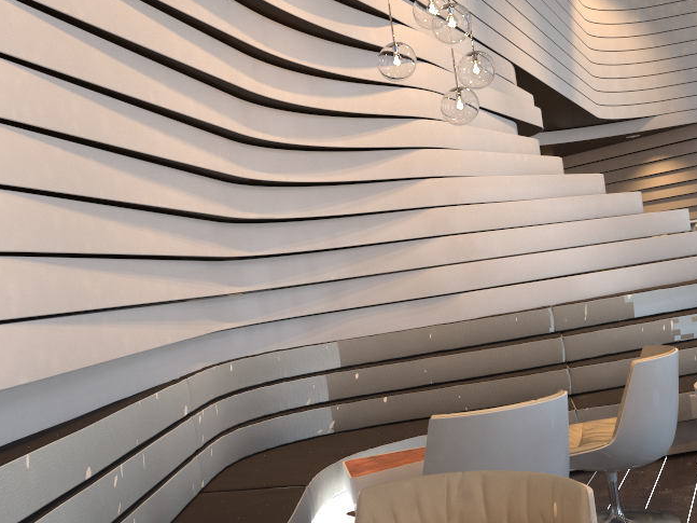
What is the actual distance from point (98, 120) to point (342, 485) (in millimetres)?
2357

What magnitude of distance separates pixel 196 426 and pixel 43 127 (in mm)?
1988

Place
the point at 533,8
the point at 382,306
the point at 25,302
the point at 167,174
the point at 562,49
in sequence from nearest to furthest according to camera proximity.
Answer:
the point at 25,302 → the point at 167,174 → the point at 382,306 → the point at 533,8 → the point at 562,49

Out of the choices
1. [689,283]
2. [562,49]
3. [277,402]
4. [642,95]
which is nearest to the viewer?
[277,402]

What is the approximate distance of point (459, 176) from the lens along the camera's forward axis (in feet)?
20.0

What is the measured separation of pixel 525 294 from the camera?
6.10 meters

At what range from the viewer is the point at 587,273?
21.8 feet

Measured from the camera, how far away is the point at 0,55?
262 cm

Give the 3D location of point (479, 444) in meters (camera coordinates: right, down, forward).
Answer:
(0.43, 0.60, 3.11)

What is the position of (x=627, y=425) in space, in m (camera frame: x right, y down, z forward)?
(1.15, 0.68, 3.93)

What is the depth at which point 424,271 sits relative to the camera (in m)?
5.81

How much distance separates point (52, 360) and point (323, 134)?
2749mm

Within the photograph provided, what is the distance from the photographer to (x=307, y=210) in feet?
17.3

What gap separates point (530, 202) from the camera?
6440mm

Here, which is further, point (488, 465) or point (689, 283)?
point (689, 283)

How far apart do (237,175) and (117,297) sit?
1.33 metres

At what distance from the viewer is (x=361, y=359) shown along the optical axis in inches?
223

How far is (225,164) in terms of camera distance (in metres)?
4.34

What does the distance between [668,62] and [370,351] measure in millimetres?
9004

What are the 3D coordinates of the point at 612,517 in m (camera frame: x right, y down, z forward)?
(1.17, 1.14, 4.22)

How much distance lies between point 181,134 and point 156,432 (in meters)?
1.20

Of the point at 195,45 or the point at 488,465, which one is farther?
the point at 195,45

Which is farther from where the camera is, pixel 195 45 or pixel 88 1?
pixel 195 45
